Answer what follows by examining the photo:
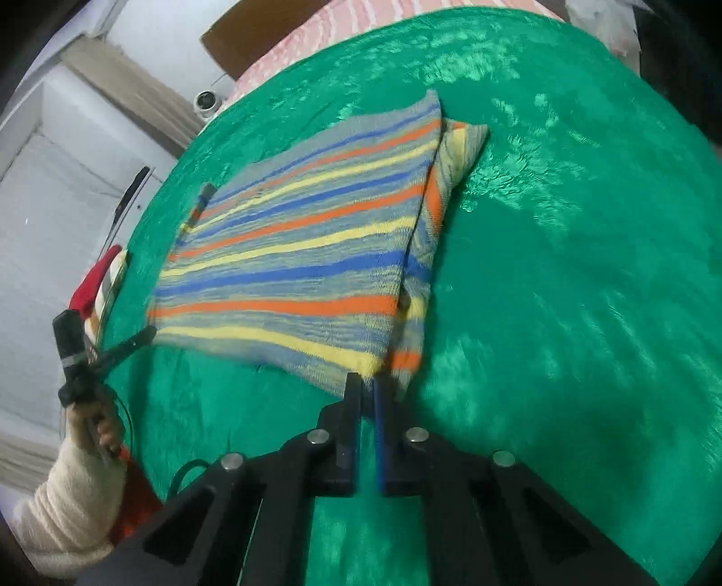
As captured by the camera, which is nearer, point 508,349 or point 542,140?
point 508,349

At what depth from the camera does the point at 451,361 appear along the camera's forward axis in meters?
0.136

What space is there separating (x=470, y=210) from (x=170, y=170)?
269.2cm

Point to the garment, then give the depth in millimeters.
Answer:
(297, 252), 207 millimeters

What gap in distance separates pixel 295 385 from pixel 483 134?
23.1 cm

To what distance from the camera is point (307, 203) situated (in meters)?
0.233

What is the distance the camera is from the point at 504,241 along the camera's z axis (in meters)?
0.144

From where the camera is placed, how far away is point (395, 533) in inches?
4.34

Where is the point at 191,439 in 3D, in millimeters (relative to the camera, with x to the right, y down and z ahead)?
(-163, 123, 205)

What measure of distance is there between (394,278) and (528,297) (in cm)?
7.3

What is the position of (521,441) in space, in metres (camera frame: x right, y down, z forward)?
(0.073, 0.061, 0.104)

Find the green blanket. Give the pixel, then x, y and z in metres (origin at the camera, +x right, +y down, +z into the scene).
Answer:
(563, 270), at (0.108, -0.021, 0.122)

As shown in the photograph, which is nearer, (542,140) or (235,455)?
(235,455)

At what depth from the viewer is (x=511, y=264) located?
0.453 feet

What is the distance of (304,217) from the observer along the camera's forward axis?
22.4cm

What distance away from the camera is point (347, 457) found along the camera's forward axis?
7.4 centimetres

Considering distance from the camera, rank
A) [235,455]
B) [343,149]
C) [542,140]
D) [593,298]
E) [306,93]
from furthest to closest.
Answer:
[306,93], [343,149], [542,140], [593,298], [235,455]

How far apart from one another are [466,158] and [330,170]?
0.421 ft

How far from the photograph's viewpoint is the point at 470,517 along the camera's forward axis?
0.153 ft
